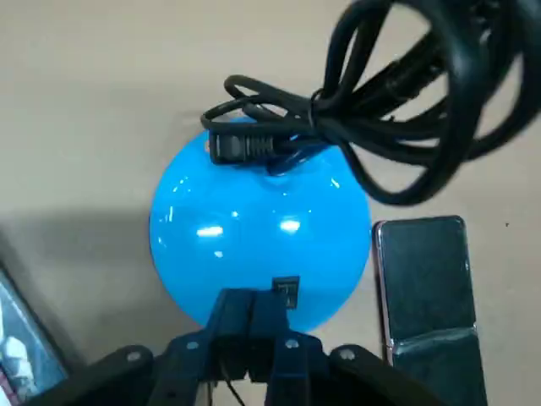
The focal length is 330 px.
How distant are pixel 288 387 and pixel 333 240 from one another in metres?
0.137

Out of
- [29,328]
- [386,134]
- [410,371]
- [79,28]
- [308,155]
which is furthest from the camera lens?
[410,371]

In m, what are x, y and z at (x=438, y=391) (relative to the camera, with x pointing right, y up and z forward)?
(0.114, -0.128, 0.224)

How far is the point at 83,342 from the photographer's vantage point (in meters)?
0.178

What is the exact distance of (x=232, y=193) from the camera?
0.193 m

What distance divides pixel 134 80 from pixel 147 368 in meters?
0.165

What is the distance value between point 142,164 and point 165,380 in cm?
13.9

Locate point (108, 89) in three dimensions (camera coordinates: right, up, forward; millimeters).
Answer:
(-96, 69, 190)

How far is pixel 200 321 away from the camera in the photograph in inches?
7.34

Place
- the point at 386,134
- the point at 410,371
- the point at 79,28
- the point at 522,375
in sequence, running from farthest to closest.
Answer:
the point at 522,375, the point at 410,371, the point at 79,28, the point at 386,134

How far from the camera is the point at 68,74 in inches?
7.29

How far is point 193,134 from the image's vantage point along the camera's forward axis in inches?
7.93

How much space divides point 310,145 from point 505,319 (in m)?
0.237

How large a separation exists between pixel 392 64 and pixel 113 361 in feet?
0.369

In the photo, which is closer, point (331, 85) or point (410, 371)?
point (331, 85)

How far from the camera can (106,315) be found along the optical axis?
0.181 metres

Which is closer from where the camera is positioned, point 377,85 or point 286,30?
point 377,85

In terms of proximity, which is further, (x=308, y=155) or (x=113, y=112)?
(x=113, y=112)

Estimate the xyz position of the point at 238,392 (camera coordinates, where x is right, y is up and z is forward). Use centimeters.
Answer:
(-2.1, -11.3, 19.7)

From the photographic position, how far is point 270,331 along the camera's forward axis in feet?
0.369

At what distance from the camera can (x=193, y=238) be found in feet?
0.621

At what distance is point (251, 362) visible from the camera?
0.113m

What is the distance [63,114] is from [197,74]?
0.080 metres
